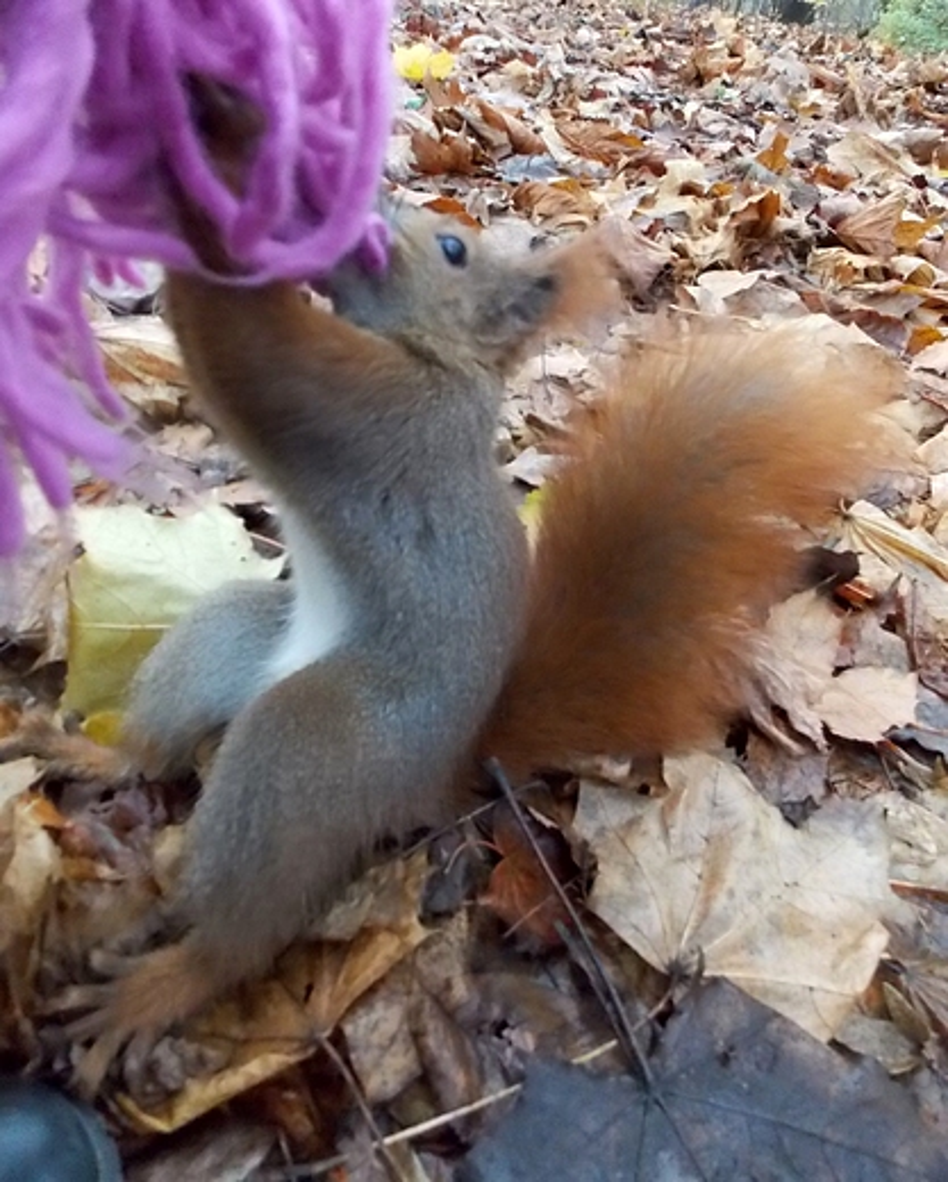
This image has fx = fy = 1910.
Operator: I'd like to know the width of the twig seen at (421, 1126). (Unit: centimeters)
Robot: 0.3 centimetres or so.
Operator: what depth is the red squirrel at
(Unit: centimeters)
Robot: Around 55.1 centimetres.
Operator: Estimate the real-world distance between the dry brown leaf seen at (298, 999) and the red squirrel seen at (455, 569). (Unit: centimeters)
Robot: It's about 12.8 centimetres.
